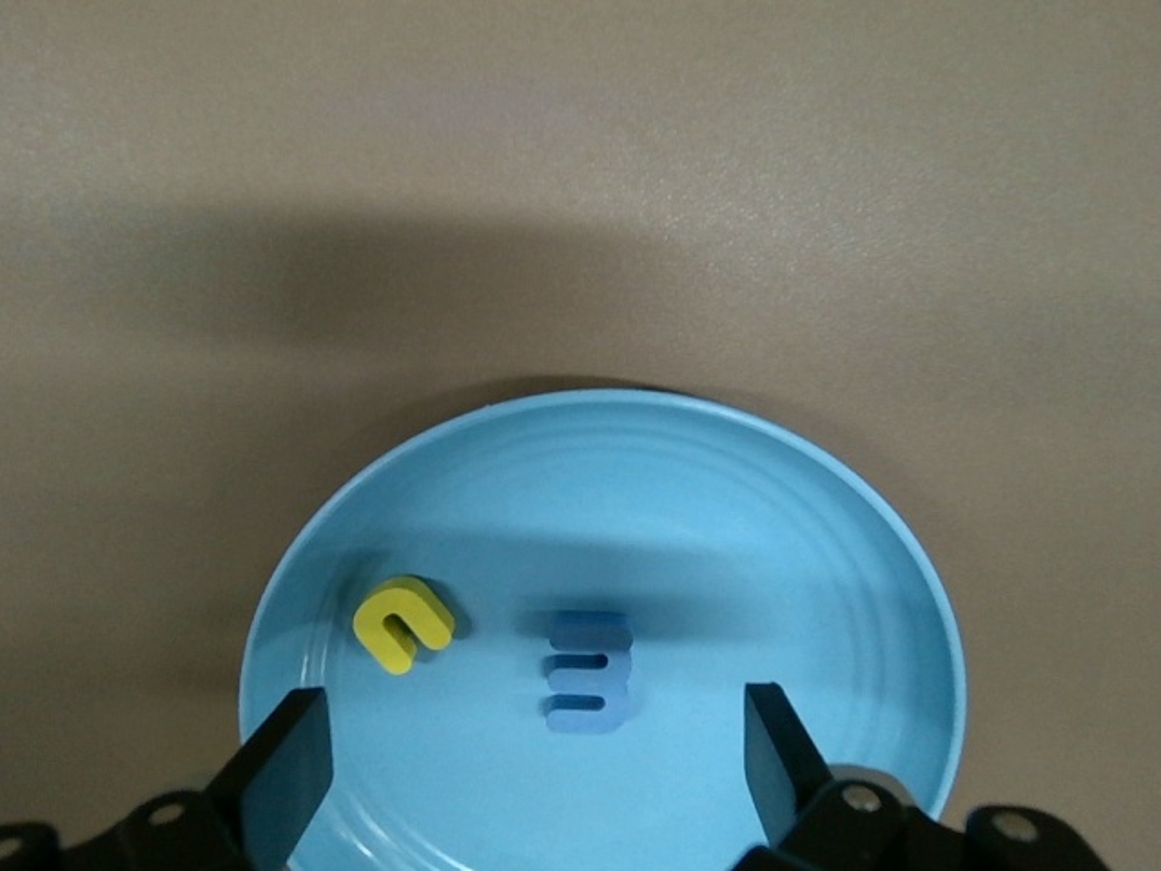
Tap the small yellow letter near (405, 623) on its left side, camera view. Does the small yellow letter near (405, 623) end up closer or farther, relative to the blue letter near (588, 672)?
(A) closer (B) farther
A
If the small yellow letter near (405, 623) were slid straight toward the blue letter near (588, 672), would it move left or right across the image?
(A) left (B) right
B
